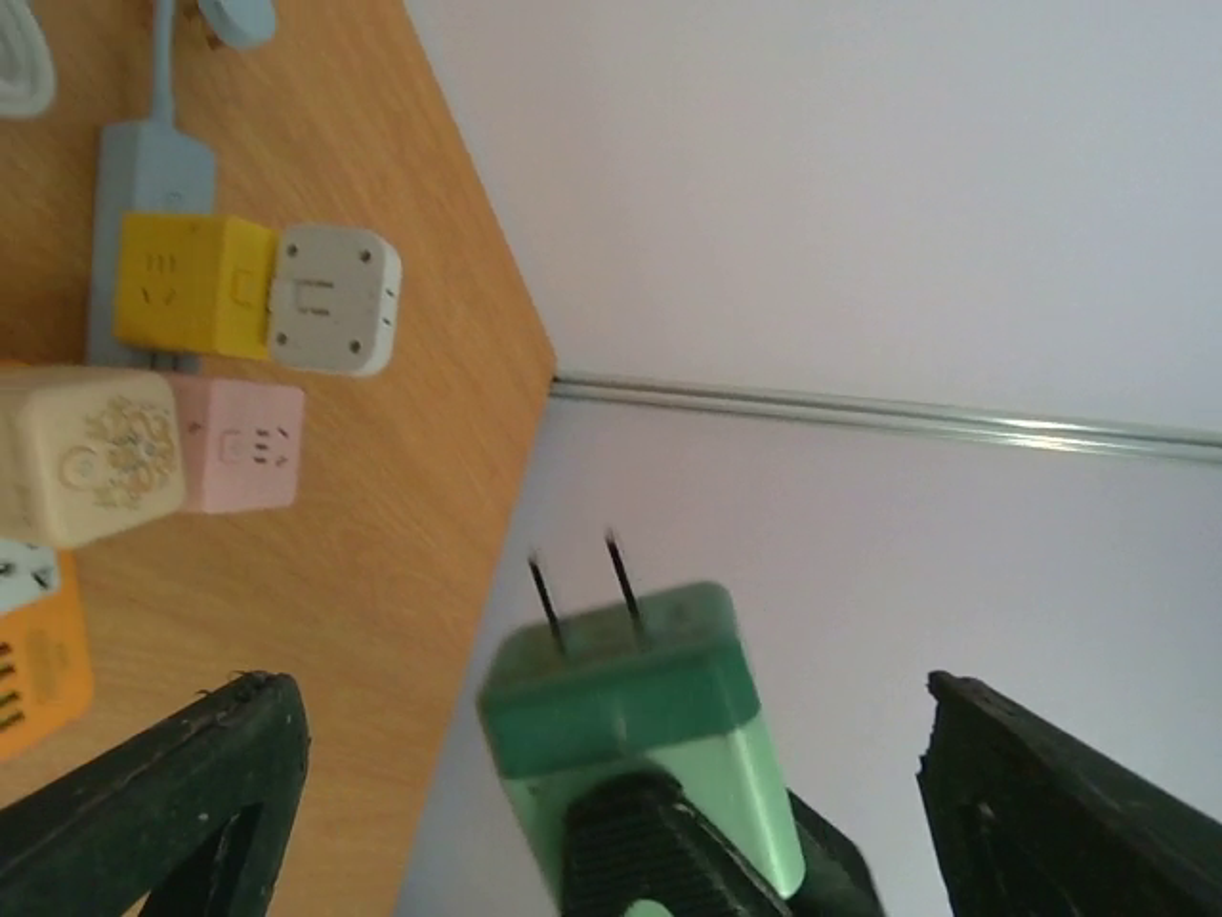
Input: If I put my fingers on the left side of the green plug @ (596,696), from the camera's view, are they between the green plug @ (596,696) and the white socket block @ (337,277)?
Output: yes
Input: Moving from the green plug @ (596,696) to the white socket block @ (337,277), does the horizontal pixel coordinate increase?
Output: no
